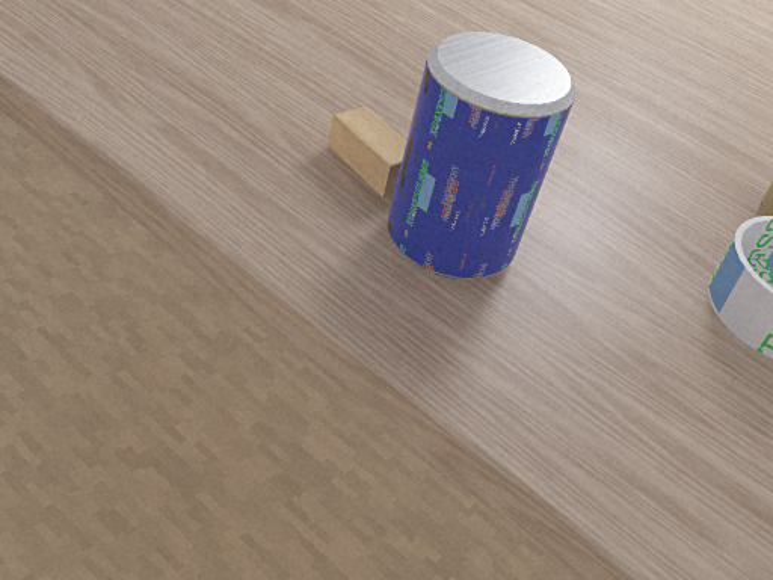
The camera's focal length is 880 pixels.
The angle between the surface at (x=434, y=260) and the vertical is 1°.
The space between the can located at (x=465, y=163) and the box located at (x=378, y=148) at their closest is 9 mm.
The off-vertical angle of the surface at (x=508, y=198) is 0°.
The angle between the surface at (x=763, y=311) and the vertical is 2°.
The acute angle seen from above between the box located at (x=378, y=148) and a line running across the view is 52°.
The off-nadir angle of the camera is 48°.
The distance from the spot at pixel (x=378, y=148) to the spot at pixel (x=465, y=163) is 99 mm.
